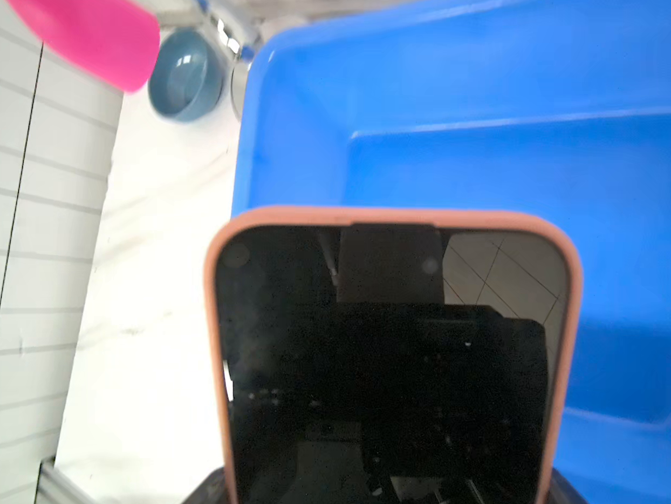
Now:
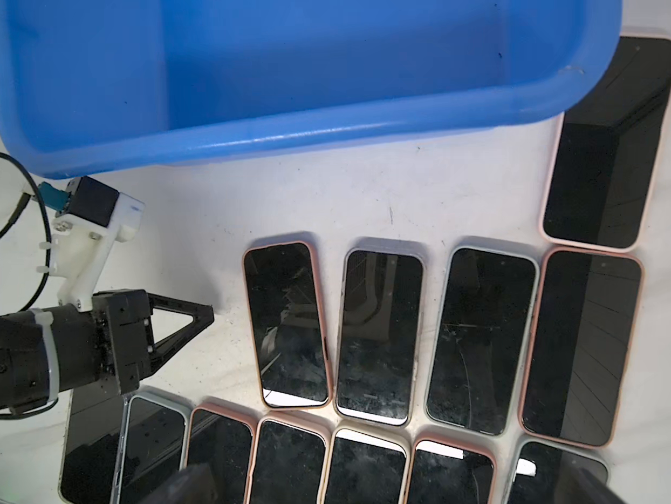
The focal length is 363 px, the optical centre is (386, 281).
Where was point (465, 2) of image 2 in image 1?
[667, 199]
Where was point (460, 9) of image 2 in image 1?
[661, 206]
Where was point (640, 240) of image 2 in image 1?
out of view
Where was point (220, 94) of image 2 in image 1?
hidden
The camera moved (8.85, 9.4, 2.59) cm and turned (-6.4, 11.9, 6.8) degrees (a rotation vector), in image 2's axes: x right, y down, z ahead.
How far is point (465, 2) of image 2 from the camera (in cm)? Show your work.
Match in image 1: (667, 199)
Lens distortion: small, but non-square pixels can throw off triangulation
Depth by eye ≈ 29.9 cm
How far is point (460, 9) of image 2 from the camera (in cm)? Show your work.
Match in image 1: (661, 206)
Lens distortion: small, but non-square pixels can throw off triangulation
Depth by eye ≈ 30.0 cm
